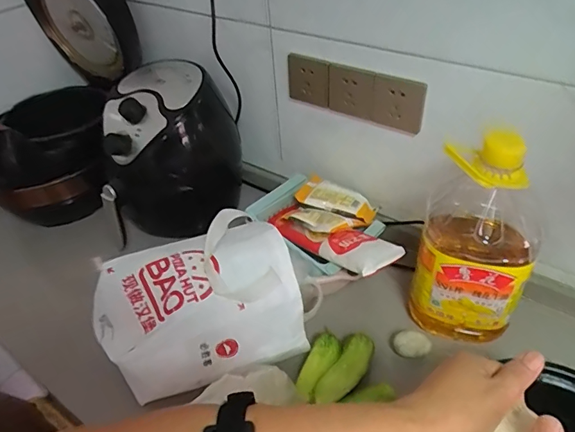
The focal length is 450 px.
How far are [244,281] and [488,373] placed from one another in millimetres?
357

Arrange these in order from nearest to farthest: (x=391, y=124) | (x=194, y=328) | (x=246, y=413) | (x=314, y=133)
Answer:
(x=246, y=413) < (x=194, y=328) < (x=391, y=124) < (x=314, y=133)

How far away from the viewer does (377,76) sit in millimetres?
734

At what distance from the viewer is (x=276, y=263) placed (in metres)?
0.662

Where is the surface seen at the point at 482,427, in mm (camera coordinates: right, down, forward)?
(140, 151, 321)

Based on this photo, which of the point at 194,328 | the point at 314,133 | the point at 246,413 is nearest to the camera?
the point at 246,413

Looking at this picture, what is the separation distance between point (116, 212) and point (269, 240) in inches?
13.16

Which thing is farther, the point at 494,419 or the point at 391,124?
the point at 391,124

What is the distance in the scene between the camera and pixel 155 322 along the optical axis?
61.1 cm

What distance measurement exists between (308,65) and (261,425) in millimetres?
634

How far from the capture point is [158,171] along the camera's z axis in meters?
0.842

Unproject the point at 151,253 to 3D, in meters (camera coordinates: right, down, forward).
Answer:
(-0.205, 0.057, 0.676)

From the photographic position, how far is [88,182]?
93.7 centimetres

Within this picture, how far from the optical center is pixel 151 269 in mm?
638

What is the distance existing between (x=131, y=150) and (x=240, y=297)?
36.2cm

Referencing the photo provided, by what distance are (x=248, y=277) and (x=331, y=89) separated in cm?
37.4

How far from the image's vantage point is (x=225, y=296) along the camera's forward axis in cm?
61.5

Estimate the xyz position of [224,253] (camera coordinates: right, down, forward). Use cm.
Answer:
(-9.1, 5.4, 64.5)

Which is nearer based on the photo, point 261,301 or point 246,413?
point 246,413

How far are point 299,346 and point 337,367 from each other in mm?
70

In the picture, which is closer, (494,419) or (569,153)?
(494,419)

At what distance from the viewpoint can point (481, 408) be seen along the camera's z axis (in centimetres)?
32.7

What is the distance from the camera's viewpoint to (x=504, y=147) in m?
0.561
